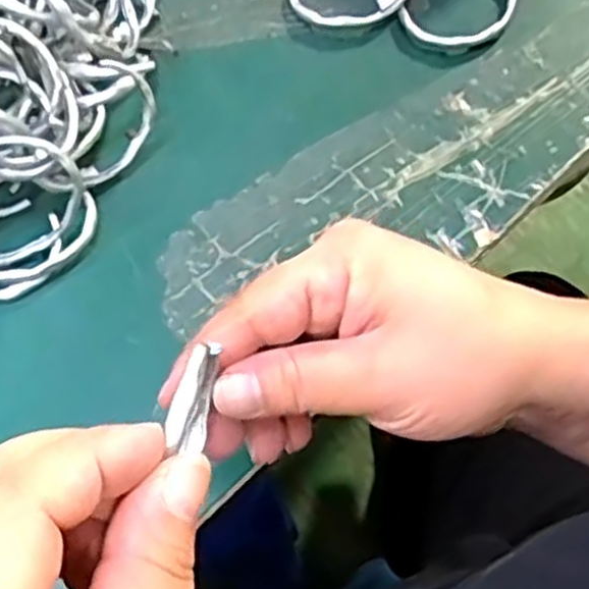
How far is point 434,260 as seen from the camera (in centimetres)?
25.2

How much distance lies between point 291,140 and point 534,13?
0.497 feet

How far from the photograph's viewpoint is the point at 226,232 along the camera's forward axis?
377 millimetres

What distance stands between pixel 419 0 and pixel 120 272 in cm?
21.6

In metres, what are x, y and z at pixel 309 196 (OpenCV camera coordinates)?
(0.007, -0.047, 0.385)

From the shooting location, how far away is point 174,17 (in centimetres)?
42.4

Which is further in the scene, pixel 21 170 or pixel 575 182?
pixel 575 182

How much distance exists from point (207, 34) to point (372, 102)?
3.73 inches

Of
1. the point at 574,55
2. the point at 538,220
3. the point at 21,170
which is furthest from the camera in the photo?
the point at 538,220

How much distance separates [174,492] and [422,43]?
311mm

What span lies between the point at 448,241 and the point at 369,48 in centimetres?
11.4

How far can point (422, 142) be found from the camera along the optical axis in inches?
15.74

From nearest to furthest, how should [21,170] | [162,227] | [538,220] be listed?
[21,170] < [162,227] < [538,220]

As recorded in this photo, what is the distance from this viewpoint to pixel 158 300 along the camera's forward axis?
1.187 feet

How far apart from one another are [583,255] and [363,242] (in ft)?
3.344

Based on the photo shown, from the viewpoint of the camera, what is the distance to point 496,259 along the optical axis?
3.911 ft

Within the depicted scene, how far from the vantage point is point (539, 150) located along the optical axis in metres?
0.399

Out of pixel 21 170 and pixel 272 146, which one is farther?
pixel 272 146

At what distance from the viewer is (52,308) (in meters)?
0.361

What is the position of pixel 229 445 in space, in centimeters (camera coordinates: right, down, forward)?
(-2.1, 4.9, 26.2)

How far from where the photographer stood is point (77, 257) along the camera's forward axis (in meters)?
0.367

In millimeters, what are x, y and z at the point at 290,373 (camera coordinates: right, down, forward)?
(-1, 24, 248)
